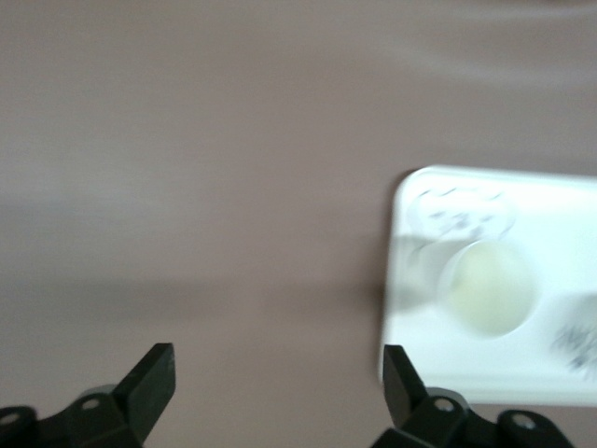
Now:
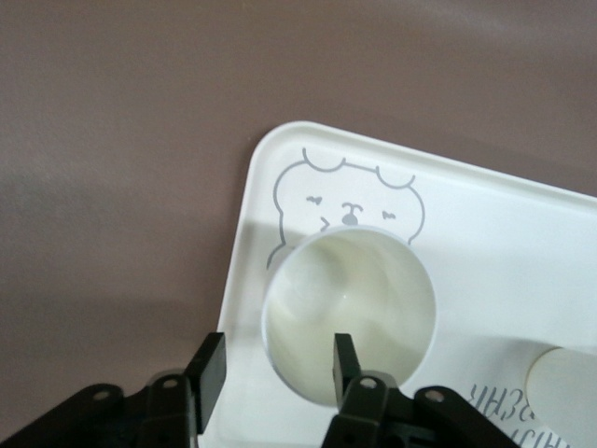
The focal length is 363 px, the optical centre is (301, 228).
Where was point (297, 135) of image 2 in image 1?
[421, 175]
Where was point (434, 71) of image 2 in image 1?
[507, 113]
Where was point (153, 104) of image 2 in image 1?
[330, 169]
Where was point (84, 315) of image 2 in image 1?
[306, 303]
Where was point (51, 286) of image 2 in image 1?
[286, 288]
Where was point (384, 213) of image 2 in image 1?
[483, 216]
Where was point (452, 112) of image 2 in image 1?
[524, 139]
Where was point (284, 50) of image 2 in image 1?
[406, 120]
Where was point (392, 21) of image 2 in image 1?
[474, 85]
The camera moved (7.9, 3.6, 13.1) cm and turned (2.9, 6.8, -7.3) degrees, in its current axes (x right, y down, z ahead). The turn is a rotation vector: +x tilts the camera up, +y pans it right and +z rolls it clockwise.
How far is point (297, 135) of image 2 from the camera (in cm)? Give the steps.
Match in image 1: (421, 175)
Lens distortion: small
Without the rotation = (421, 175) rotated by (-2.9, -6.8, 7.3) degrees = (379, 207)
Shift in x = 379 - 297 = 82 px
Pixels from centre = 379 - 301 = 78 px
Depth = (focal length × move right - pixels from centre × move ahead) / shift = (363 × 7.9 - 78 × 13.1) / 82 = (2867.7 - 1021.8) / 82 = 1845.9 / 82 = 22.5 cm
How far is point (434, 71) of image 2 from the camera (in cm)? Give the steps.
Match in image 1: (507, 113)
Lens distortion: small
Without the rotation = (507, 113) rotated by (-2.9, -6.8, 7.3) degrees = (462, 161)
Shift in y = 161 - 71 = 90 px
Pixels from centre = 161 - 228 = -67 px
Depth = (focal length × move down - pixels from centre × move ahead) / shift = (363 × 3.6 - (-67) × 13.1) / 90 = (1306.8 - (-877.7)) / 90 = 2184.5 / 90 = 24.3 cm
